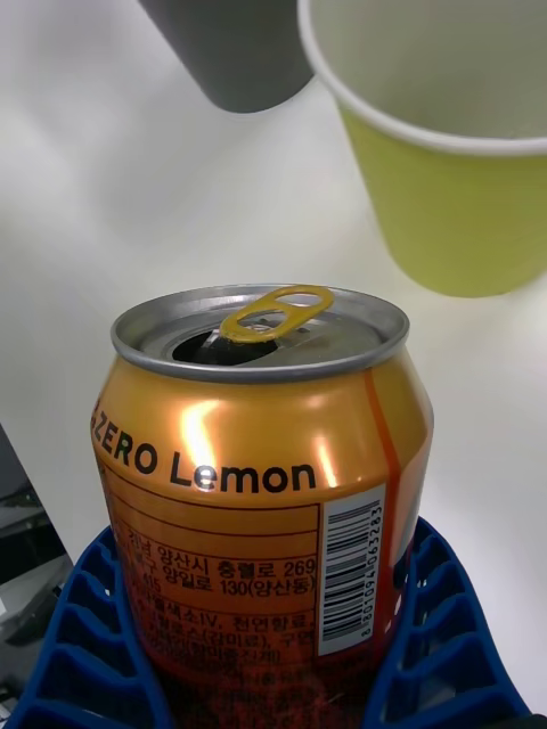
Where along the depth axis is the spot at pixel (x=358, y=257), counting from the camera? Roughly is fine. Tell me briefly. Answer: It's 43 centimeters away.
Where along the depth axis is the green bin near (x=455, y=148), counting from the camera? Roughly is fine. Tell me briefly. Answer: It's 19 centimeters away.
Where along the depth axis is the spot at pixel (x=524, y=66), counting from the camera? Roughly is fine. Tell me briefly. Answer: It's 34 centimeters away.
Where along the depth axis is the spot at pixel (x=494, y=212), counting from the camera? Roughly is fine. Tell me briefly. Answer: It's 23 centimeters away.
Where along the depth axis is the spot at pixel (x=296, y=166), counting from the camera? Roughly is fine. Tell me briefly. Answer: It's 47 centimeters away.
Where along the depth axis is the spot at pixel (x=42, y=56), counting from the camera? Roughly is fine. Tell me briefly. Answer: It's 66 centimeters away.
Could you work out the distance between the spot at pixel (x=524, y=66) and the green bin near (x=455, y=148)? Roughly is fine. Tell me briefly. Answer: Approximately 24 centimeters.
